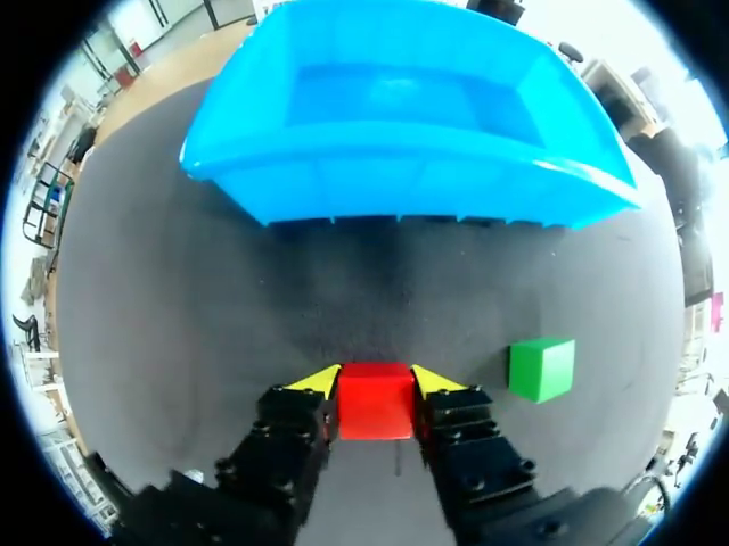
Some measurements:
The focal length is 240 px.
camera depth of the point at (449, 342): 11.7 centimeters.
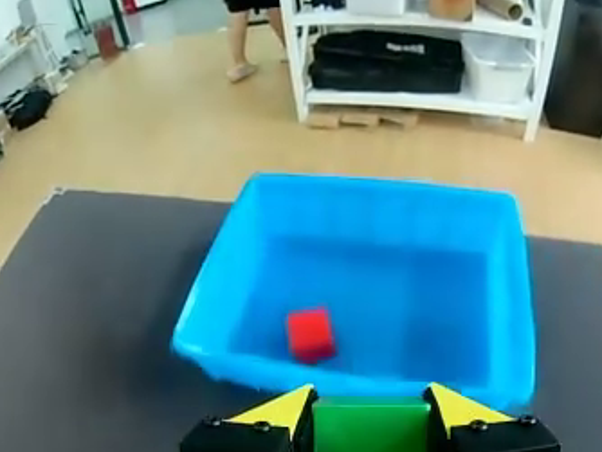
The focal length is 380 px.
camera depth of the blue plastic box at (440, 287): 30.4 centimeters.
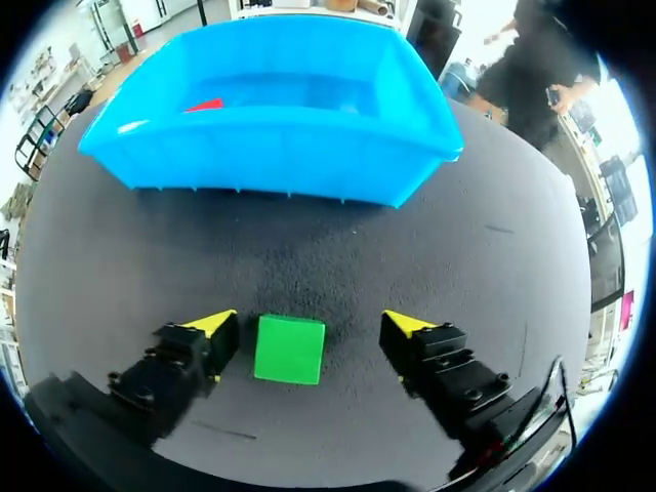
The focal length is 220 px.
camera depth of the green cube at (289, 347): 8.8 centimeters.
